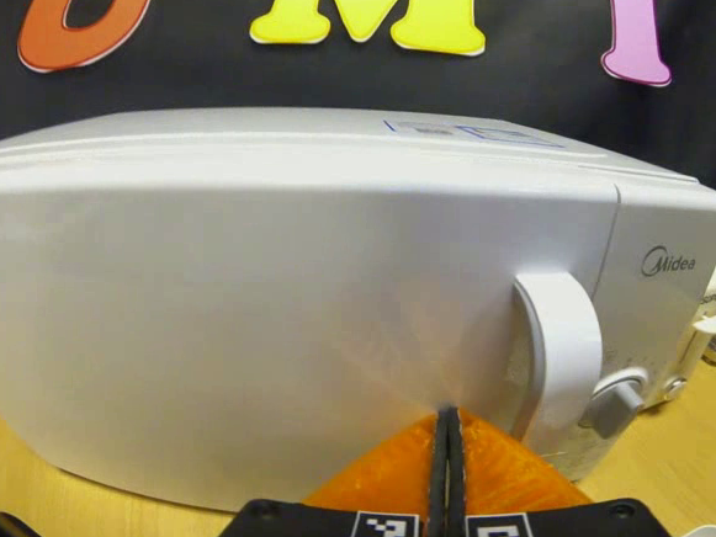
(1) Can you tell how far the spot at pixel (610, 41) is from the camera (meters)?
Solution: I'd estimate 0.440 m.
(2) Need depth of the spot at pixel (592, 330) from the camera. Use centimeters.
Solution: It's about 9.3 cm away.
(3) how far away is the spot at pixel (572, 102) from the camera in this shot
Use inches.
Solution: Looks like 19.2 in.
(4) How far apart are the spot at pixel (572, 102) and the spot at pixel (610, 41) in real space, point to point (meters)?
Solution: They're about 0.159 m apart.
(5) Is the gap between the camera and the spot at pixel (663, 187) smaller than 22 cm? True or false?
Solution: True
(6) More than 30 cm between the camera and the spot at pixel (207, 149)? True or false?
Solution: False
